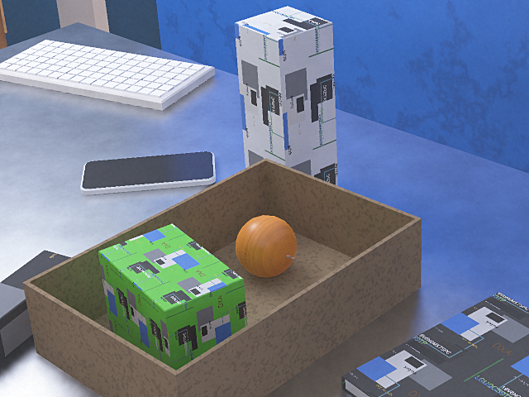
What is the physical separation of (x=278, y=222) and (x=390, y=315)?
13.8 centimetres

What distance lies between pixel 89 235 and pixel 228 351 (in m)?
0.352

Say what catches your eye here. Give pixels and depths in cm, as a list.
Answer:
- box (288, 91): 111.3 cm
- keyboard (105, 74): 152.5 cm

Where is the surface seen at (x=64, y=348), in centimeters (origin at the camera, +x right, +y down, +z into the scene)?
(-17.1, 12.8, 94.6)

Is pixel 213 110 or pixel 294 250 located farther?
pixel 213 110

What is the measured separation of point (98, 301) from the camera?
102.1cm

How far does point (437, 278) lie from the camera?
1.057 meters

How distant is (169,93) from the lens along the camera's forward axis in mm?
1454

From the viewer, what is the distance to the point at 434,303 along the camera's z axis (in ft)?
3.349

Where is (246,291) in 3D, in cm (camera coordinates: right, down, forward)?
(-1.7, 8.8, 105.1)

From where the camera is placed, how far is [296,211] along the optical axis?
112.7cm

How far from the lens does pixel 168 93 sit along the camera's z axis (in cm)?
145.5

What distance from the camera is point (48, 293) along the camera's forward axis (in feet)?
3.196

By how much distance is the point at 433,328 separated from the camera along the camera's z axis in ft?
3.156

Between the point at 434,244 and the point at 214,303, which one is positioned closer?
the point at 214,303

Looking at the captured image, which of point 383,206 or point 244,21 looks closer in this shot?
point 383,206

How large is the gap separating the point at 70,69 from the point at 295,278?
0.622 meters

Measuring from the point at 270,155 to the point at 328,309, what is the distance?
0.263m
